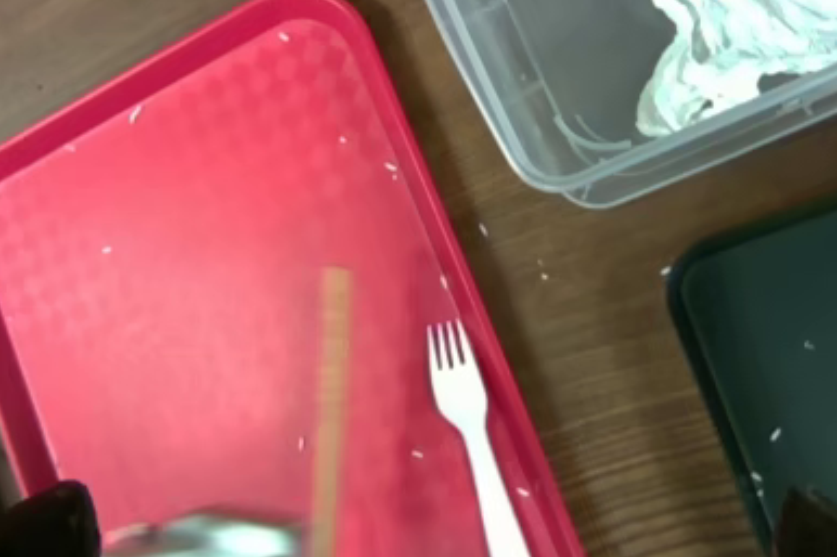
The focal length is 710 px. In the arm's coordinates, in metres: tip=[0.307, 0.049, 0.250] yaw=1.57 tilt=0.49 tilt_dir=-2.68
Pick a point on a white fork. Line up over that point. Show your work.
White fork: pixel (456, 382)
Going straight down, the gripper lands at: (558, 336)
Gap right in the picture ~ -0.049 m
Gap up in the picture ~ -0.024 m
Picture right, in the arm's axes = (cos(yaw), sin(yaw)) = (cos(1.57), sin(1.57)) = (0.001, 1.000)
Picture up, in the arm's axes = (-sin(yaw), cos(yaw)) = (-1.000, 0.001)
Move = gap right * picture right + gap up * picture up = -0.049 * (0.001, 1.000) + (-0.024) * (-1.000, 0.001) = (0.024, -0.049) m
Target = tip + move = (0.307, 0.049) + (0.024, -0.049) = (0.331, 0.000) m
Distance to move = sqrt(0.024**2 + (-0.049)**2) = 0.055 m
Lined up already (within 0.02 m)? 0.055 >= 0.02, so no
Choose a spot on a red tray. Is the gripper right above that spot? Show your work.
Red tray: pixel (148, 226)
Going straight down, the gripper lands at: (558, 336)
Gap right in the picture ~ -0.232 m
Gap up in the picture ~ 0.056 m
Picture right, in the arm's axes = (cos(yaw), sin(yaw)) = (cos(1.57), sin(1.57)) = (0.001, 1.000)
Picture up, in the arm's axes = (-sin(yaw), cos(yaw)) = (-1.000, 0.001)
Move = gap right * picture right + gap up * picture up = -0.232 * (0.001, 1.000) + 0.056 * (-1.000, 0.001) = (-0.056, -0.232) m
Target = tip + move = (0.307, 0.049) + (-0.056, -0.232) = (0.251, -0.183) m
Distance to move = sqrt((-0.056)**2 + (-0.232)**2) = 0.239 m
Lined up (within 0.02 m)? 0.239 >= 0.02, so no
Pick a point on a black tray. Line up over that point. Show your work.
Black tray: pixel (818, 276)
Going straight down, the gripper lands at: (558, 336)
Gap right in the picture ~ 0.118 m
Gap up in the picture ~ 0.032 m
Picture right, in the arm's axes = (cos(yaw), sin(yaw)) = (cos(1.57), sin(1.57)) = (0.001, 1.000)
Picture up, in the arm's axes = (-sin(yaw), cos(yaw)) = (-1.000, 0.001)
Move = gap right * picture right + gap up * picture up = 0.118 * (0.001, 1.000) + 0.032 * (-1.000, 0.001) = (-0.032, 0.118) m
Target = tip + move = (0.307, 0.049) + (-0.032, 0.118) = (0.275, 0.167) m
Distance to move = sqrt((-0.032)**2 + 0.118**2) = 0.122 m
Lined up already (within 0.02 m)? 0.122 >= 0.02, so no
